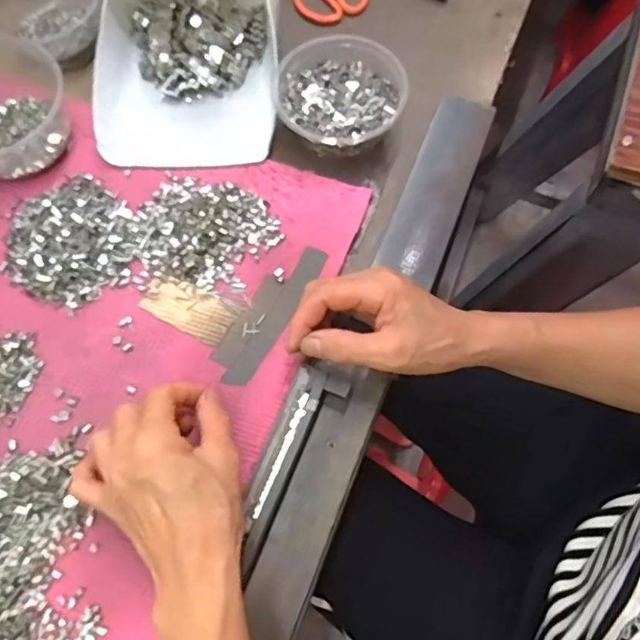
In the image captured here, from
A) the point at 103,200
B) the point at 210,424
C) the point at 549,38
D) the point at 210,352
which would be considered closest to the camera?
the point at 210,424

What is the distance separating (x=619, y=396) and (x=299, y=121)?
1.044 feet

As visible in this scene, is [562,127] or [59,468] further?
[562,127]

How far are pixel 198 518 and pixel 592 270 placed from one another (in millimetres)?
531

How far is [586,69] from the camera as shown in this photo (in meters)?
0.749

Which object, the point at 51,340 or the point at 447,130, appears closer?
the point at 51,340

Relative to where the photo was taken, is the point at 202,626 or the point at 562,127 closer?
the point at 202,626

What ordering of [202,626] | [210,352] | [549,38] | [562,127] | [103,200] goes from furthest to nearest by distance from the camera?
[549,38] → [562,127] → [103,200] → [210,352] → [202,626]

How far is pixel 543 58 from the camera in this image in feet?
4.334

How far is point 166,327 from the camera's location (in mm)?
428

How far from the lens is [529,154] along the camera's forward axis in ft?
3.016

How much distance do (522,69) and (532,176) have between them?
0.496m

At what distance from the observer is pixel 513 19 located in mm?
533

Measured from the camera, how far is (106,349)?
1.383ft

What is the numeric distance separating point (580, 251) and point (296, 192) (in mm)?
354

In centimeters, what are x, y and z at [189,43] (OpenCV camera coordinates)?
(-11.5, -24.4, 49.6)

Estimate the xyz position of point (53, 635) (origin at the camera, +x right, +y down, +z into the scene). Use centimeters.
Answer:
(-16.5, 19.5, 35.5)

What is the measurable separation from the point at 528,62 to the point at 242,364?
1235mm

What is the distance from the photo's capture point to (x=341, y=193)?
1.520 feet

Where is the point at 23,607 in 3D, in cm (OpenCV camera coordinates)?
(-18.6, 18.0, 35.9)

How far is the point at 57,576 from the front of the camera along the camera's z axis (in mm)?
367

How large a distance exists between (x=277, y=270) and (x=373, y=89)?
175mm

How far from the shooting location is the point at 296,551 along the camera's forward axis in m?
0.384
